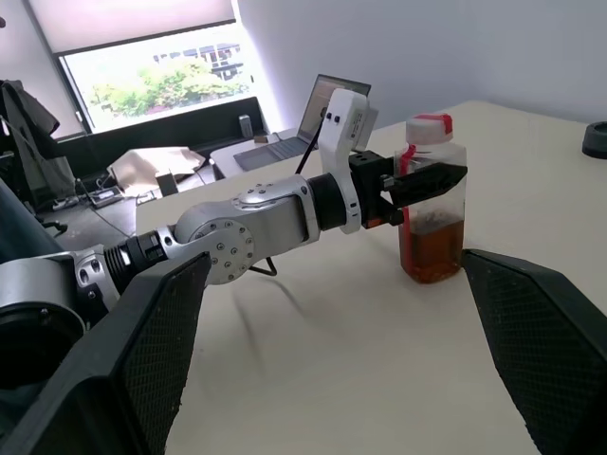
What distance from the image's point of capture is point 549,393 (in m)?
0.068

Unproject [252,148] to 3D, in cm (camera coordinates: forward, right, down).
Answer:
(134.2, -16.3, -28.2)

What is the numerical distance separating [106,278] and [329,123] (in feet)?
0.700

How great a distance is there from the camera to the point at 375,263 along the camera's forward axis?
416mm

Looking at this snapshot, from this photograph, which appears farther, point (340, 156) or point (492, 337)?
point (340, 156)

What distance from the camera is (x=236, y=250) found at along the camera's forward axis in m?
0.303

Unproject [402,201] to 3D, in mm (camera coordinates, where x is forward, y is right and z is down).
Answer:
(320, 89, -22)

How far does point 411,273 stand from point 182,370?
33.3 centimetres

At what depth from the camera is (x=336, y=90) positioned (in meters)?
0.311

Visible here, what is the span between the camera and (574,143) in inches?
23.00

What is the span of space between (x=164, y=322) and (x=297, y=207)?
250mm

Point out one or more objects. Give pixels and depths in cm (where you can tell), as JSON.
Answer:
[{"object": "window", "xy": [152, 65]}, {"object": "bottle", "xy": [433, 203], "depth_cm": 33.8}]

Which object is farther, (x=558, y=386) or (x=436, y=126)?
(x=436, y=126)

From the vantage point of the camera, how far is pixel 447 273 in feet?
1.225

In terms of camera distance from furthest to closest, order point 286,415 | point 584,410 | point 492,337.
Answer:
point 286,415 → point 492,337 → point 584,410

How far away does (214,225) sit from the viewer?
11.50 inches

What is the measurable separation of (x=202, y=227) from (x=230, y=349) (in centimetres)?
13.0

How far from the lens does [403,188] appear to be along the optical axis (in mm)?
313
